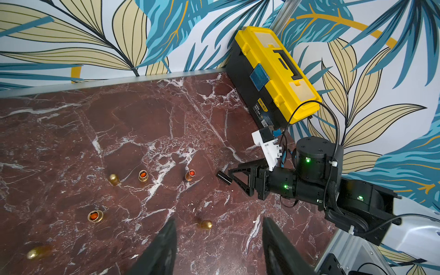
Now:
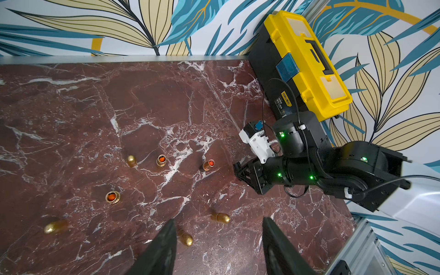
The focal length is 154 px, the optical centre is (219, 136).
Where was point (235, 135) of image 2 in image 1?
[217, 143]
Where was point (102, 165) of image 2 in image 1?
[85, 186]
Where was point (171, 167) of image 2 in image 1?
[154, 181]
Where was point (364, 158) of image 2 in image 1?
moved
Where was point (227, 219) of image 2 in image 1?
[211, 225]
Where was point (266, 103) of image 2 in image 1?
[246, 110]
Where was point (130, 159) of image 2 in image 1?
[112, 177]
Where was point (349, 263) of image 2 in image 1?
[337, 255]
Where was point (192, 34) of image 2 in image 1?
[168, 54]
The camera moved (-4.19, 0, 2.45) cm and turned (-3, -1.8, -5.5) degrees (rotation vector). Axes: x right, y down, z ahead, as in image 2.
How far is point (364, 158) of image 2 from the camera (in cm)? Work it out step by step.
In image 1: it moved, so can't triangulate
Depth by eye ~ 21.7 cm
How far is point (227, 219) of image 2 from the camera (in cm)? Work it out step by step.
In image 1: (211, 225)
Lens distortion: small, but non-square pixels can throw off triangulation
Depth by eye ~ 31.1 cm
